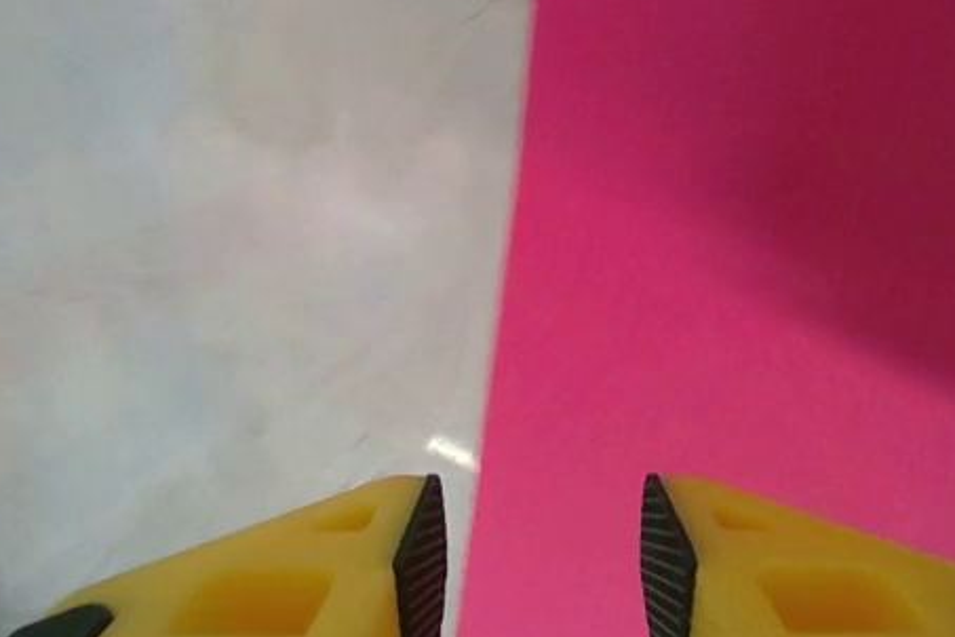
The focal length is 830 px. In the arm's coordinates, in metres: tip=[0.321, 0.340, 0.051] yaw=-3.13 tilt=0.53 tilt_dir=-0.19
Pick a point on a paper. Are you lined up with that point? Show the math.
Paper: pixel (856, 224)
Where the gripper would land: (668, 362)
Error right in the picture ≈ 0.023 m
Error up in the picture ≈ 0.027 m
Picture right, in the arm's axes = (cos(yaw), sin(yaw)) = (cos(-3.13), sin(-3.13)) = (-1.000, -0.012)
Picture up, in the arm's axes = (-sin(yaw), cos(yaw)) = (0.012, -1.000)
Move = error right × picture right + error up × picture up = 0.023 × (-1.000, -0.012) + 0.027 × (0.012, -1.000) = (-0.023, -0.027) m
New position = tip + move = (0.321, 0.340) + (-0.023, -0.027) = (0.298, 0.313) m
Length of the move = √((-0.023)² + (-0.027)²) = 0.035 m
Lined up (within 0.02 m)? 0.035 ≥ 0.02, so no
